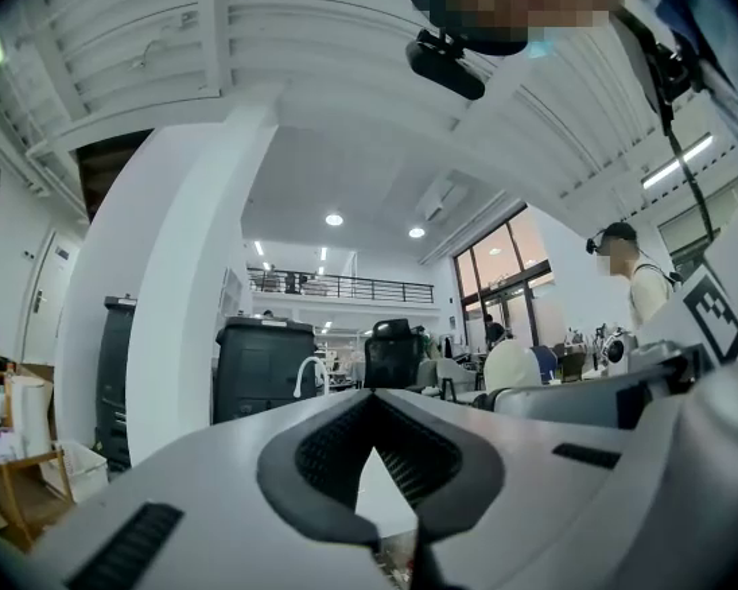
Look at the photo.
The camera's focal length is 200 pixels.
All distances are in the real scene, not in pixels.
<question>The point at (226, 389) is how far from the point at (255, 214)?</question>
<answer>It's about 233.7 in.</answer>
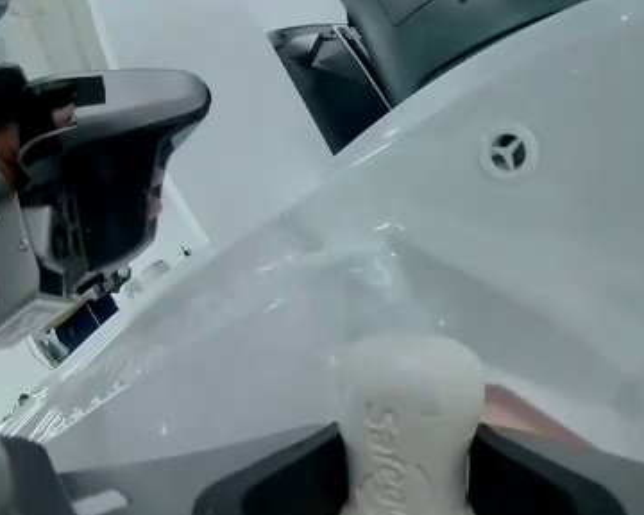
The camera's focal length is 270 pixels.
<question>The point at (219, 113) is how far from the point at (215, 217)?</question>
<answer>It's about 6.3 in.</answer>
